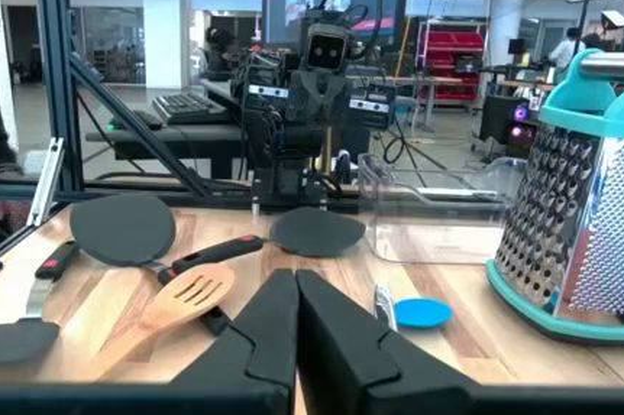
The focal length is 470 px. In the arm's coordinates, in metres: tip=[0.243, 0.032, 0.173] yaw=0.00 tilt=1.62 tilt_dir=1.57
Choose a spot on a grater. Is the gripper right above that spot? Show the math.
Grater: pixel (579, 256)
Spot straight below the gripper: below the picture
Error right in the picture ~ 0.281 m
Error up in the picture ~ 0.281 m
Picture right, in the arm's axes = (cos(yaw), sin(yaw)) = (cos(0.00), sin(0.00)) = (1.000, 0.000)
Picture up, in the arm's axes = (-sin(yaw), cos(yaw)) = (0.000, 1.000)
Move = error right * picture right + error up * picture up = 0.281 * (1.000, 0.000) + 0.281 * (0.000, 1.000) = (0.281, 0.281) m
Goal = tip + move = (0.243, 0.032) + (0.281, 0.281) = (0.524, 0.313) m
Length of the move = sqrt(0.281**2 + 0.281**2) = 0.397 m
Lined up (within 0.02 m)? 0.397 >= 0.02, so no
